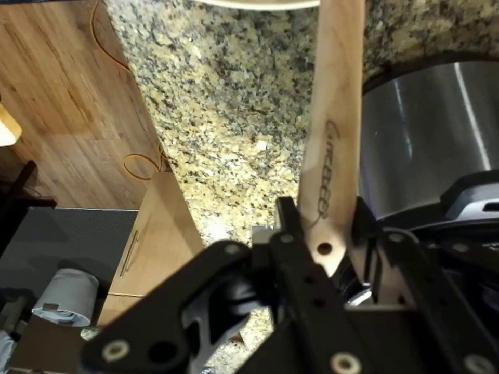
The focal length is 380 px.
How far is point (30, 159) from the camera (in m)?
2.030
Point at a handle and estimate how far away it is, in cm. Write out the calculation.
Location: (331, 162)
Edge pixels: (309, 134), (359, 139)
Size in the image = √((359 - 309)² + (139 - 134)²) = 50 px
Physical size ≈ 1.9 cm
Depth = focal length × physical size / size in the image = 380 × 1.9 / 50 = 14.4 cm
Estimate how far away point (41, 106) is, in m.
1.704
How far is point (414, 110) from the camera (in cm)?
29.6
